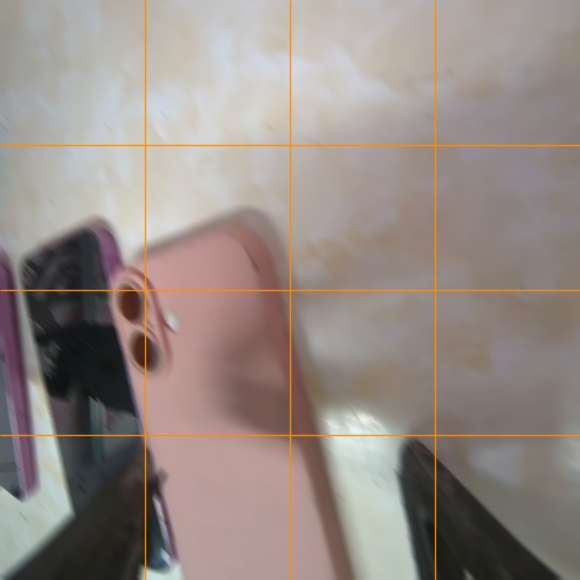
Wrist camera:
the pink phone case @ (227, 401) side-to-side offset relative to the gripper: Left: 16 mm
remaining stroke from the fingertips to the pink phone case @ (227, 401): 23 mm
